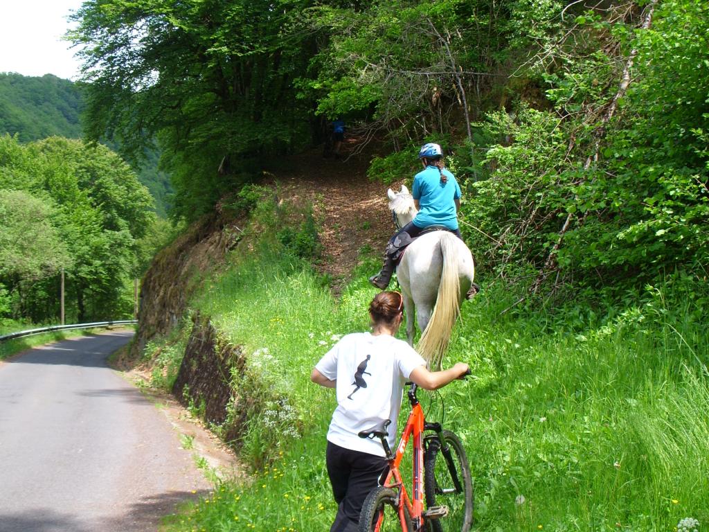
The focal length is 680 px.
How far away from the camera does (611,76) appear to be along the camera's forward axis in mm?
10297

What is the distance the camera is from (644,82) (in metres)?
8.20

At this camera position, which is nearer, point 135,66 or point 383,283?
point 383,283

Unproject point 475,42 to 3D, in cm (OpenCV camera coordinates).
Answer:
(290, -536, 1627)

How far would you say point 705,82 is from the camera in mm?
7336

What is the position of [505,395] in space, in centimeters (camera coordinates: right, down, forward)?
(155, 133, 696)

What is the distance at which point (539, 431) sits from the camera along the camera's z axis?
5797 millimetres

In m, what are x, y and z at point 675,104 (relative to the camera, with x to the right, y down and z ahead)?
(3.79, -1.90, 8.01)

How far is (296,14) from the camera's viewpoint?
2233cm

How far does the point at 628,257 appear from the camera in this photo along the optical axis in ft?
25.0

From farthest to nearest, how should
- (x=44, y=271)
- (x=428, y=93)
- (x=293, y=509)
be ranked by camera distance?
1. (x=44, y=271)
2. (x=428, y=93)
3. (x=293, y=509)

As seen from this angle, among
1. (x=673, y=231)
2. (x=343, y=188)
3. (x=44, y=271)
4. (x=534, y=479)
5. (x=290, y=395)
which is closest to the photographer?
(x=534, y=479)

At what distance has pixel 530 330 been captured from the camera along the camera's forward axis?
334 inches

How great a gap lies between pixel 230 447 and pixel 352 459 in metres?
7.60

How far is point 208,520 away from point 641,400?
418 centimetres

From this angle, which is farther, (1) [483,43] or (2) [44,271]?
(2) [44,271]

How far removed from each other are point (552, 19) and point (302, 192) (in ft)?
41.4

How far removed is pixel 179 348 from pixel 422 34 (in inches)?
457

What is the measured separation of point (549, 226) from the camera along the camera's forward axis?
1033cm

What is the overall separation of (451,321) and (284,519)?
7.96 ft

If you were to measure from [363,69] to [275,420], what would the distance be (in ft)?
31.1

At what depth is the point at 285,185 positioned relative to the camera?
24672mm

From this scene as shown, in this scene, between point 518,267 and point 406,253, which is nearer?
point 406,253
